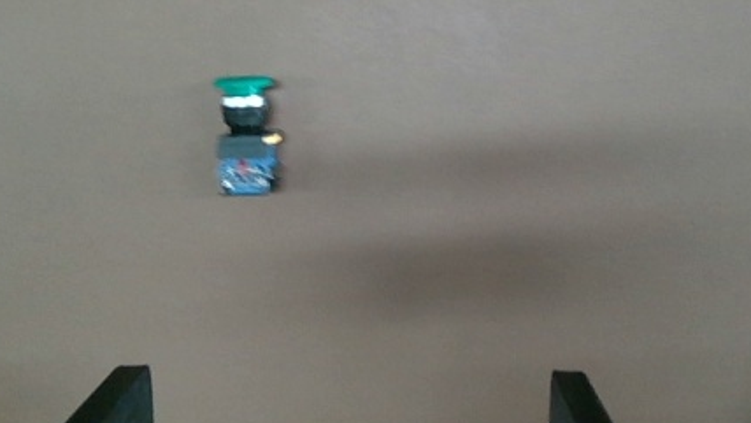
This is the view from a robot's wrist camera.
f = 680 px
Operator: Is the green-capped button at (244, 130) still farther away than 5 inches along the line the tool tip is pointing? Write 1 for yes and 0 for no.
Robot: 1
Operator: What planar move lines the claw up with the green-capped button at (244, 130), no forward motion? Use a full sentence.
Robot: Depth aside, aligning with the green-capped button at (244, 130) needs a move of 3.6 inches to the left and 1.3 inches up.
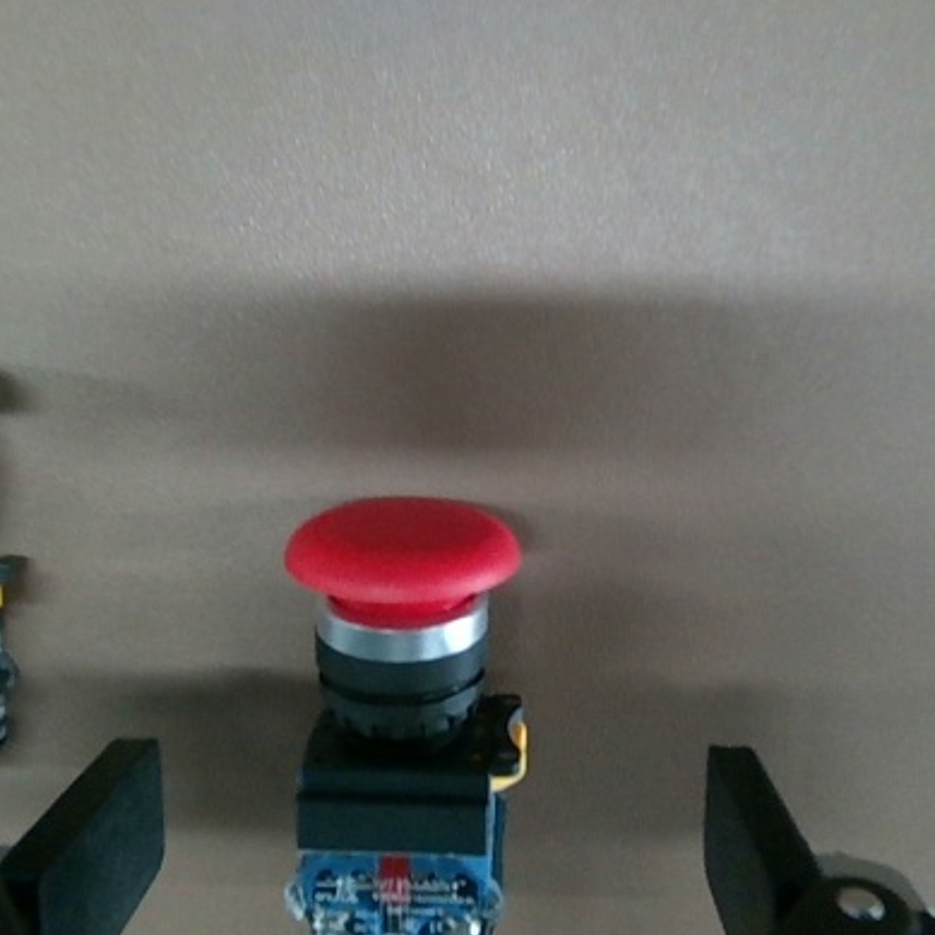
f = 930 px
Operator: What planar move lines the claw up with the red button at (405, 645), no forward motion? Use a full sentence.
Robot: Depth aside, aligning with the red button at (405, 645) needs a move of 0.2 inches to the left and 1.1 inches up.
